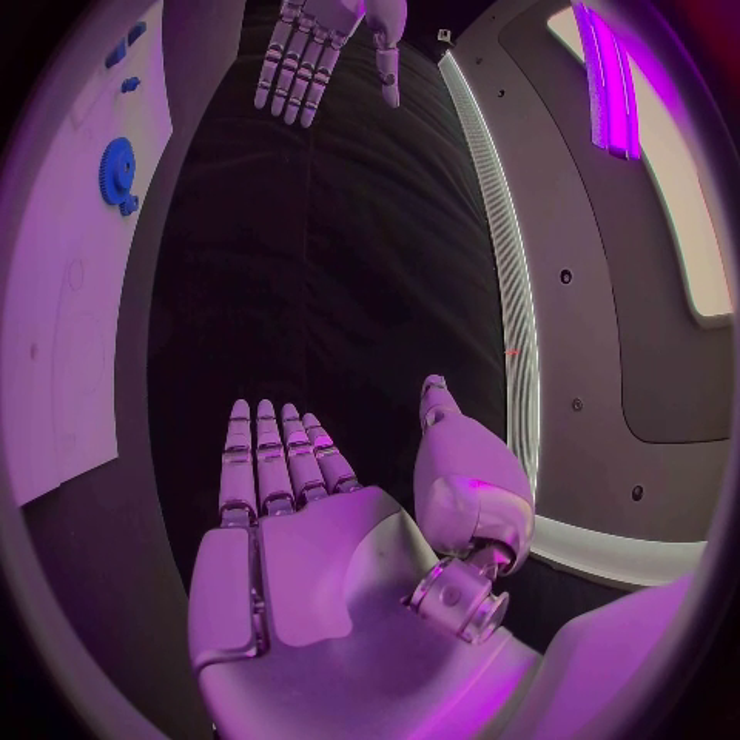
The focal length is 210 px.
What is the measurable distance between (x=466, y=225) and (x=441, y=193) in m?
0.24

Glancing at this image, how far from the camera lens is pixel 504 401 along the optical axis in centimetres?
121.3

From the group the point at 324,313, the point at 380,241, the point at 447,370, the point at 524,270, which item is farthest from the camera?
the point at 524,270

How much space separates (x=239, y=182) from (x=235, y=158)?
104 millimetres

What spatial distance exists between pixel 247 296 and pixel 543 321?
1.53m

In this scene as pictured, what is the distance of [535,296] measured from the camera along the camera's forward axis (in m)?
1.07

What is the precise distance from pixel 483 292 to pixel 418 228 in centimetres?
56.4

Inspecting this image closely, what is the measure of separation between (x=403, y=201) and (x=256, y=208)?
643 millimetres

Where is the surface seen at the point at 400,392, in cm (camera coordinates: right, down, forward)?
(14.0, 7.1, 79.6)

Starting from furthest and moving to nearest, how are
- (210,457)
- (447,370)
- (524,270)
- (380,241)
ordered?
(524,270) > (447,370) > (380,241) > (210,457)

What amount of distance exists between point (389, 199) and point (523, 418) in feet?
4.31

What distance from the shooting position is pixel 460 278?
1022mm

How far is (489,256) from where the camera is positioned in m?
1.22

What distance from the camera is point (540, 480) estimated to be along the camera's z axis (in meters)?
0.96

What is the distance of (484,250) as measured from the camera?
1192 mm

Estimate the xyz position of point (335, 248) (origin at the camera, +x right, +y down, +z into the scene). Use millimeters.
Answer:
(-99, -337, 681)

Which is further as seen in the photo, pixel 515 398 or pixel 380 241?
pixel 515 398

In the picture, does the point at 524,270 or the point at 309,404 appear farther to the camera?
the point at 524,270

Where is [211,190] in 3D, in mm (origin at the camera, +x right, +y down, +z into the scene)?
(-504, -477, 485)

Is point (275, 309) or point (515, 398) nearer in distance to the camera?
point (275, 309)

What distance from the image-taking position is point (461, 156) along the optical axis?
1201mm

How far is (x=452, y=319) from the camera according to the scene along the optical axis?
0.97m

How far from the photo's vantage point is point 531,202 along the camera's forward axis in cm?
100.0
